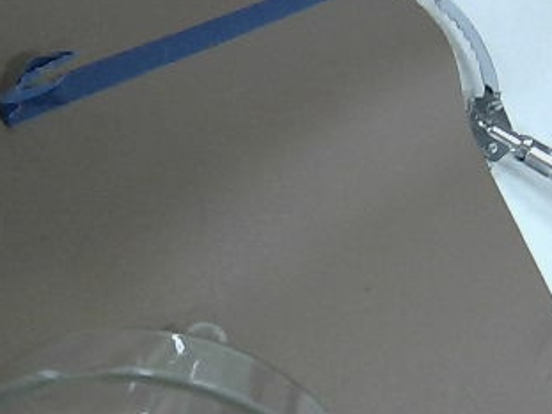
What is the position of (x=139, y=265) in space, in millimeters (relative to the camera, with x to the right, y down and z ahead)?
(-46, 20, 280)

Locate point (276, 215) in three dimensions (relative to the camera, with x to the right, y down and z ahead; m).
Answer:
(0.000, 0.004, 0.323)

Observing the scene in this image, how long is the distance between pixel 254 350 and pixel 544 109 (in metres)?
0.449

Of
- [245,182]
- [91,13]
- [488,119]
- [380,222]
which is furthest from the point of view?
[488,119]

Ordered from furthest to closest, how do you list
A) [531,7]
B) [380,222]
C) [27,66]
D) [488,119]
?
[531,7]
[488,119]
[380,222]
[27,66]

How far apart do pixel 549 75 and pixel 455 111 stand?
12.22 inches

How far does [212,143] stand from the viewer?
0.314m

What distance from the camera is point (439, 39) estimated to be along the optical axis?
41.8 centimetres

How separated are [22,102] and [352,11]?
173 mm

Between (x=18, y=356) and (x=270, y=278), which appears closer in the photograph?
(x=18, y=356)

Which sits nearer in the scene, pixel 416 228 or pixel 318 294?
pixel 318 294

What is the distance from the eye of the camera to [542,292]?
0.416 m

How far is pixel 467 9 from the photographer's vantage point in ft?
2.083

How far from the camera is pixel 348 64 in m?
0.374

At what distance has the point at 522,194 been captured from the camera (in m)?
0.615

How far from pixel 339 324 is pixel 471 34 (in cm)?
35.3

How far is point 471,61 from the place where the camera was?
613 mm

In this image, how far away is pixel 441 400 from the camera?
35.0 cm

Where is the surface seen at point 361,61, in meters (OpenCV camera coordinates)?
(0.039, -0.066, 0.380)

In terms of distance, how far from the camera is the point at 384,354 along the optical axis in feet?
1.107

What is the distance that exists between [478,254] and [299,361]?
0.418 feet

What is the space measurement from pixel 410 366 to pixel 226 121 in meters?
0.128

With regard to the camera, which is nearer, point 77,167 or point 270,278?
point 77,167
